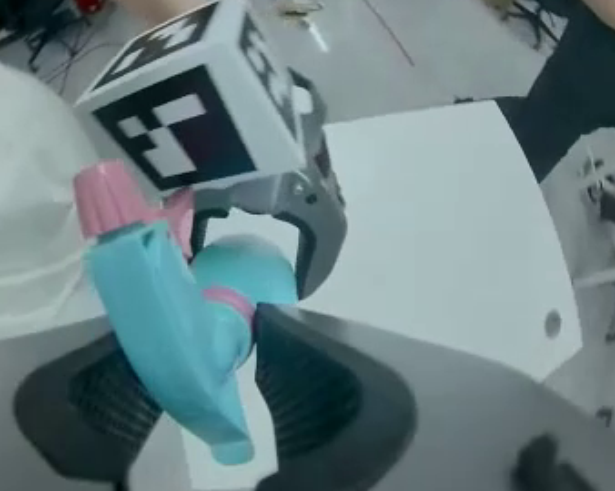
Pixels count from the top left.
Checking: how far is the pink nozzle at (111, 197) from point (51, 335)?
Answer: About 4.9 centimetres
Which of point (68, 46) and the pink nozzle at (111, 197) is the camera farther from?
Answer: Point (68, 46)
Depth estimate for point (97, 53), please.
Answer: About 128.1 centimetres
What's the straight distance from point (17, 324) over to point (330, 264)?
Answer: About 38.6 centimetres
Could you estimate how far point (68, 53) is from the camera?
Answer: About 122.7 centimetres
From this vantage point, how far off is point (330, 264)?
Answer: About 20.3 centimetres
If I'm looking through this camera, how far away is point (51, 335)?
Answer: About 6.0 centimetres
